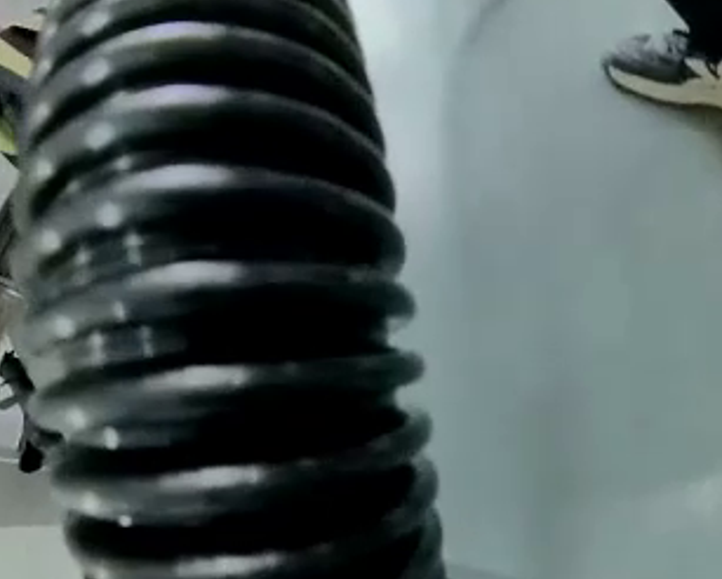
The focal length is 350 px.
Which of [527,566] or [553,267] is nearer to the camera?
[527,566]

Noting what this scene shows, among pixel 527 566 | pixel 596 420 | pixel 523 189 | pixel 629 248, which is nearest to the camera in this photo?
pixel 527 566

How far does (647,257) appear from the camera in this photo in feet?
1.102

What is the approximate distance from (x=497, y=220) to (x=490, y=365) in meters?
0.171

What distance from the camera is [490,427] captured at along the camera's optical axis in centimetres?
30.5

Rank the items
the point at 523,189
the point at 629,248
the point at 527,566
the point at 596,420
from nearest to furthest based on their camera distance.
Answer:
the point at 527,566 → the point at 596,420 → the point at 629,248 → the point at 523,189

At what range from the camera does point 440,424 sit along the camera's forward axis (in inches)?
12.54

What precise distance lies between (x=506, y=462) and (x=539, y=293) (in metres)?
0.173

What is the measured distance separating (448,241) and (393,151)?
172 millimetres

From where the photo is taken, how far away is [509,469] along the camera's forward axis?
0.282 m

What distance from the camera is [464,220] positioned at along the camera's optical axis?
41.9cm

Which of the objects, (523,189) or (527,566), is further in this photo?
(523,189)

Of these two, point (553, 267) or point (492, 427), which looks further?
point (553, 267)

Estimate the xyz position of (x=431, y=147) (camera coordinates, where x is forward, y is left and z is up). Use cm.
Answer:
(48.8, -9.5, 19.4)

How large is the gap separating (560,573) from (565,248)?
32.1cm

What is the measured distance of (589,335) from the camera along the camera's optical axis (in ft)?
1.045

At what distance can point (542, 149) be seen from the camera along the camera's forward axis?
0.437 metres

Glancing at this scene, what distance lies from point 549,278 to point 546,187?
4.89 inches

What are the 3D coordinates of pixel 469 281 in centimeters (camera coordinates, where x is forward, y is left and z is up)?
(38.1, -11.5, 1.1)

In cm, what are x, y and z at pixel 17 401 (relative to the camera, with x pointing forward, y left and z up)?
(55.5, 75.8, -19.6)

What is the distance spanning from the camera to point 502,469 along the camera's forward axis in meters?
0.284

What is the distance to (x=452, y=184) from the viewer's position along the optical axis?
0.448m

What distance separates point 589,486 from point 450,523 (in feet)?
0.432
